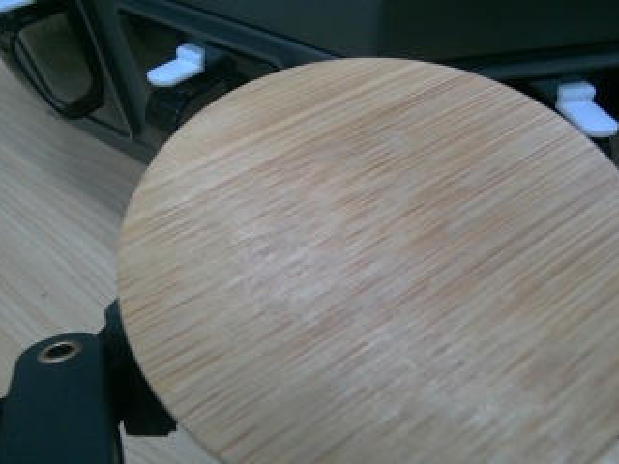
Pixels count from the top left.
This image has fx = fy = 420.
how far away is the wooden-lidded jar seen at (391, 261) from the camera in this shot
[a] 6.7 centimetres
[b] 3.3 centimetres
[a]

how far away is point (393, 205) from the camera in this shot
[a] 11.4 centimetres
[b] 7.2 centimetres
[b]

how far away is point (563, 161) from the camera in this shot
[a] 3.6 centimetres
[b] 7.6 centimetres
[b]

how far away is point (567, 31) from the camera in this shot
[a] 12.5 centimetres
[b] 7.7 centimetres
[a]

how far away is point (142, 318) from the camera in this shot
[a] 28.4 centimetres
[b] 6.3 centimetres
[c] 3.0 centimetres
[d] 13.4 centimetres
[b]

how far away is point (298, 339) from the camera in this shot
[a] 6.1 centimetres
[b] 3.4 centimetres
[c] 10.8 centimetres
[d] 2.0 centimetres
[a]

